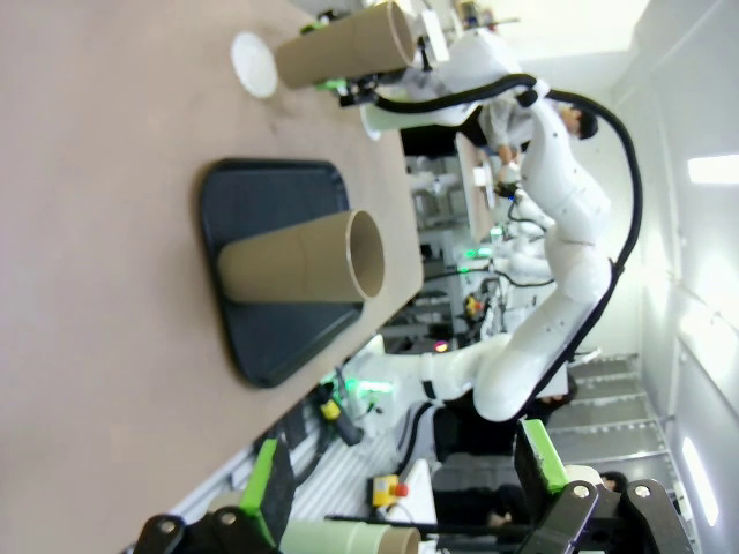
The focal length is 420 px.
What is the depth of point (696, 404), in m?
2.971
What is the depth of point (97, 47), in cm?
27.5
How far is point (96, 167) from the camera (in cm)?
28.7
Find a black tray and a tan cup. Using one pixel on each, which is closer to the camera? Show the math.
Black tray: pixel (249, 196), depth ≈ 47.7 cm
Tan cup: pixel (327, 259), depth ≈ 35.1 cm
Depths: 35.1 < 47.7
Closer: tan cup
